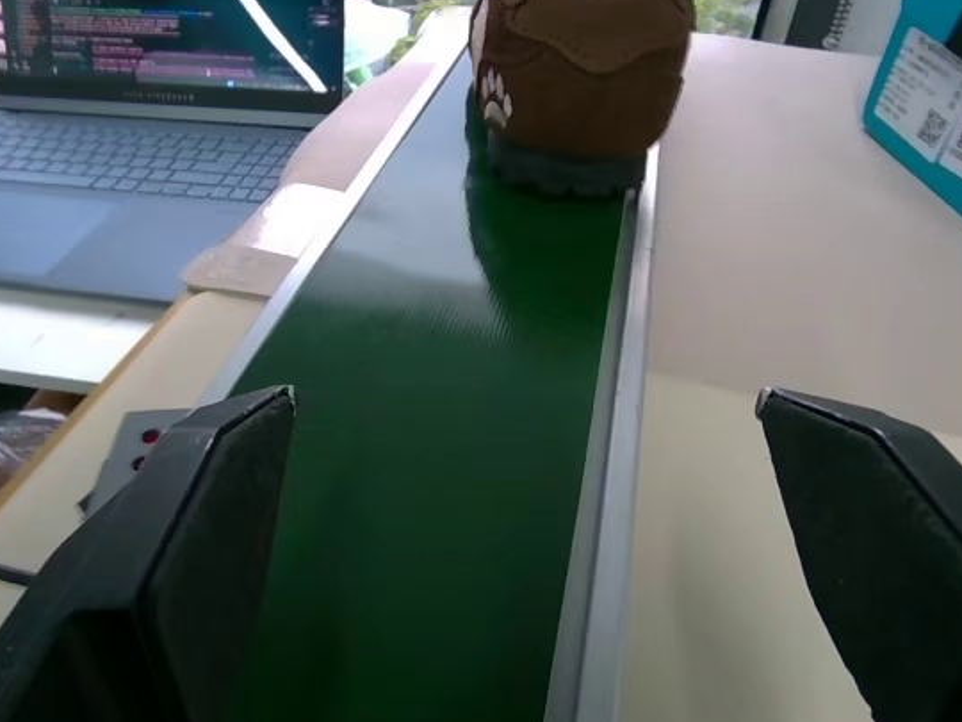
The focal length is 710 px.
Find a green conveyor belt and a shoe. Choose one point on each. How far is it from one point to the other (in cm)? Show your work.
Green conveyor belt: at (435, 394), depth ≈ 15.1 cm
Shoe: at (583, 59), depth ≈ 18.5 cm
Gap in the image plane ≈ 9.6 cm
Depth gap = 18.5 − 15.1 = 3.4 cm
Total distance = √(gap in the image plane² + depth gap²) = √(9.6² + 3.4²) = 10.2 cm
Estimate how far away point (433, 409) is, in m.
0.148
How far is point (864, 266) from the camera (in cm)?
30.1
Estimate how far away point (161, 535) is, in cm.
6.4
